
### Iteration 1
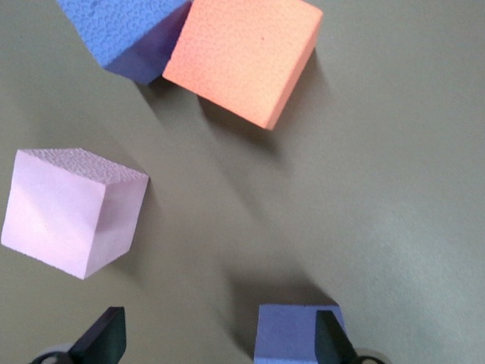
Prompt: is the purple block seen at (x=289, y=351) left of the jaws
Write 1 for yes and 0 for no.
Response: 0


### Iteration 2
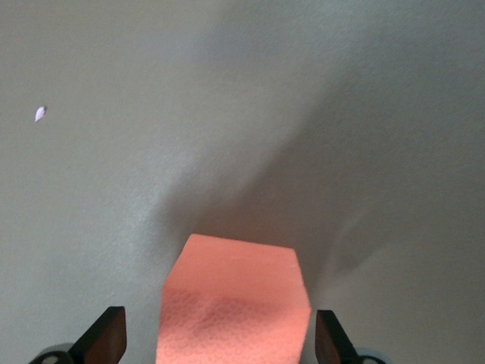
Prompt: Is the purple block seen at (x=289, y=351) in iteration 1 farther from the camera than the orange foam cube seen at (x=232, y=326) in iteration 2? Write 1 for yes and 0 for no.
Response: 1


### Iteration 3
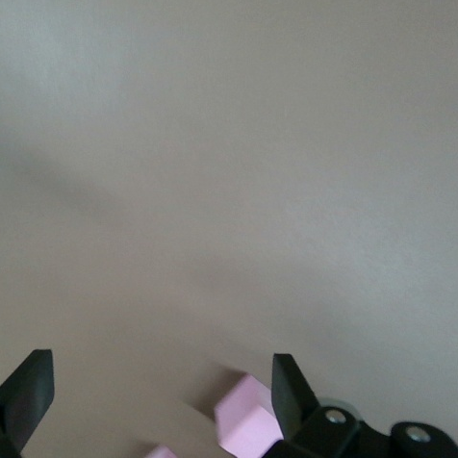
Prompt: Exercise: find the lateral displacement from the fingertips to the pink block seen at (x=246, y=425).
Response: 7.0 cm to the right

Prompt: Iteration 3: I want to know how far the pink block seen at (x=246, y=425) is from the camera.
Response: 36.8 cm

